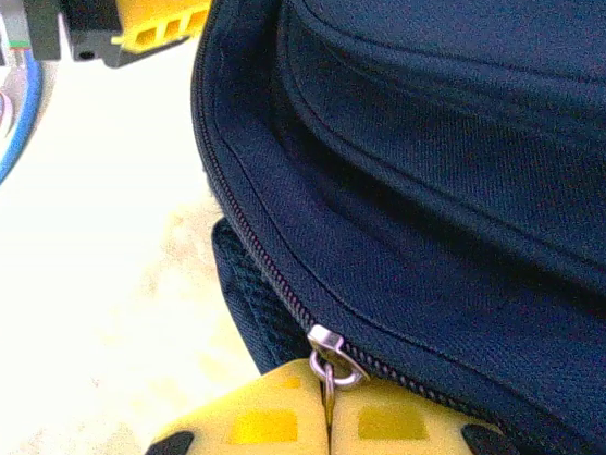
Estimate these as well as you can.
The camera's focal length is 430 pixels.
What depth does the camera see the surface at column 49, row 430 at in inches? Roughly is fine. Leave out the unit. 9
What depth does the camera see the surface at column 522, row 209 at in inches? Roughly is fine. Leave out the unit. 4
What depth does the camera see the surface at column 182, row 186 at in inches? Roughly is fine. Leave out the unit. 9
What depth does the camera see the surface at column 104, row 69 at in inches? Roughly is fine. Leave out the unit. 11
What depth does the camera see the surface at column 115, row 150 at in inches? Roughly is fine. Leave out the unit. 10
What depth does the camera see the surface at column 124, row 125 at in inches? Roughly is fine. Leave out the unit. 10
